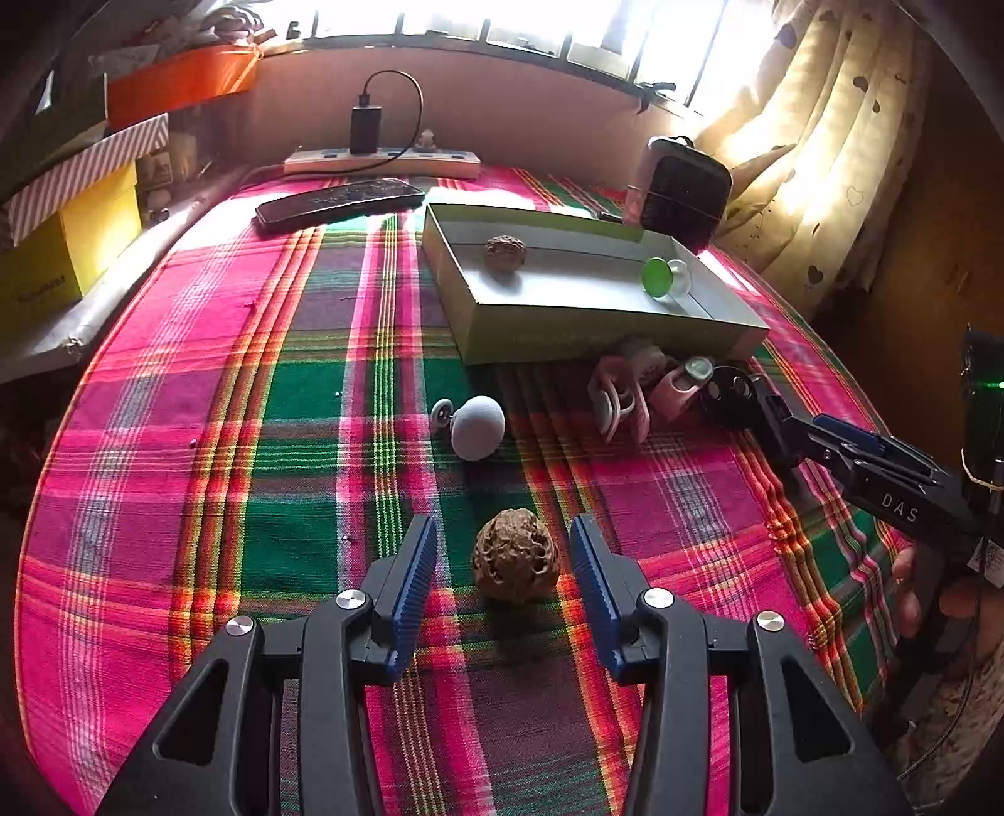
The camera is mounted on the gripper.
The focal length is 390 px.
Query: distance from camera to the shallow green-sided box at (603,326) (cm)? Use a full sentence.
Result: The depth of the shallow green-sided box at (603,326) is 18.9 cm.
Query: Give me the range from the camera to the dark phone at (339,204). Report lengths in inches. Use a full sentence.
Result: The range from the camera to the dark phone at (339,204) is 11.0 in.
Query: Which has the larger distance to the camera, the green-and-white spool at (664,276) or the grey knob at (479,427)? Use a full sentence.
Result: Of the pair the green-and-white spool at (664,276) and the grey knob at (479,427), the one farther out is the green-and-white spool.
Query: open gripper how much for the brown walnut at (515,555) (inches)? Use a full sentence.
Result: Width-wise, the brown walnut at (515,555) comes in at 1.0 in.
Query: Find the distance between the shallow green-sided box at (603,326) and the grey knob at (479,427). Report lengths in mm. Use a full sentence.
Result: The straight-line distance between the shallow green-sided box at (603,326) and the grey knob at (479,427) is 92 mm.
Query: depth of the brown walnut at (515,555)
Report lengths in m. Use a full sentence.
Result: The distance from the camera to the brown walnut at (515,555) is 0.108 m.
